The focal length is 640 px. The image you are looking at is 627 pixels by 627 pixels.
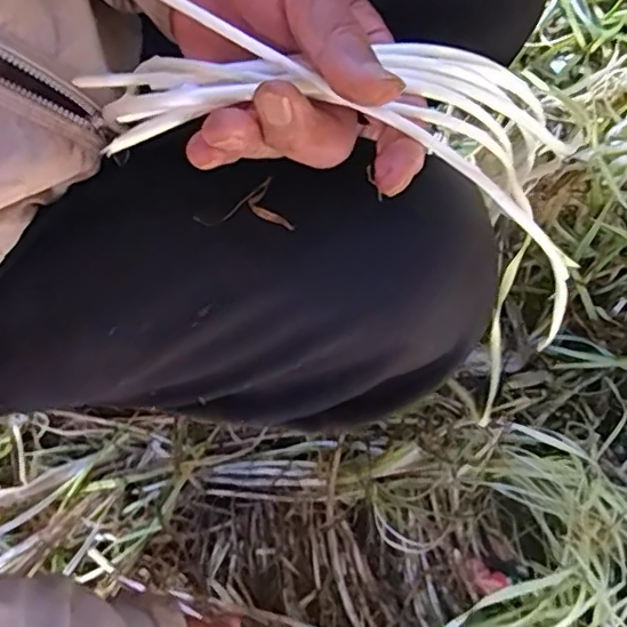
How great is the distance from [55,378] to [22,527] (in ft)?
1.49

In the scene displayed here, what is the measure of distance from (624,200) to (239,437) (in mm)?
459

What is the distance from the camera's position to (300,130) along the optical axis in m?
0.25

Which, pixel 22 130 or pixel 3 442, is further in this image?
pixel 3 442

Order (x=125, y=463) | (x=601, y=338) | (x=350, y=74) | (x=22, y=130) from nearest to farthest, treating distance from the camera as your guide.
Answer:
1. (x=350, y=74)
2. (x=22, y=130)
3. (x=601, y=338)
4. (x=125, y=463)

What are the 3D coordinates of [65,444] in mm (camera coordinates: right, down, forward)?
(-266, 139, 736)

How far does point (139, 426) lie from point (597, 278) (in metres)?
0.51

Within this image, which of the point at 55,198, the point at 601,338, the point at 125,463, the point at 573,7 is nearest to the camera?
the point at 55,198

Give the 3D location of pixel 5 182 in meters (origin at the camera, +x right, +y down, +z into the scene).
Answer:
(-0.130, -0.057, 0.279)

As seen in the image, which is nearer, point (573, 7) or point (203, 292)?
point (203, 292)

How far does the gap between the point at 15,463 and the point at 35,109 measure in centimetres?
53.0

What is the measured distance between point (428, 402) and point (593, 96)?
35.3cm

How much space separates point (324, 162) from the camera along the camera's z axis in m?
0.28

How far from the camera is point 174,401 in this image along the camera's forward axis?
0.35m

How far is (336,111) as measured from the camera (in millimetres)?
269

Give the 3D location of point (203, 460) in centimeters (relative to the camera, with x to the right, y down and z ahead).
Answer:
(-11.0, 14.9, 68.7)

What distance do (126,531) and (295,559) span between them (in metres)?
0.19

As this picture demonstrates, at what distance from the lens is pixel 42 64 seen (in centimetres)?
28.5

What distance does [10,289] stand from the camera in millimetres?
332

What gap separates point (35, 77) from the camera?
0.947 feet

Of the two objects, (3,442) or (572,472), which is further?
(3,442)

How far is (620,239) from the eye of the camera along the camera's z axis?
0.60 meters

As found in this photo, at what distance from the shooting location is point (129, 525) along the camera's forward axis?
70.4 cm
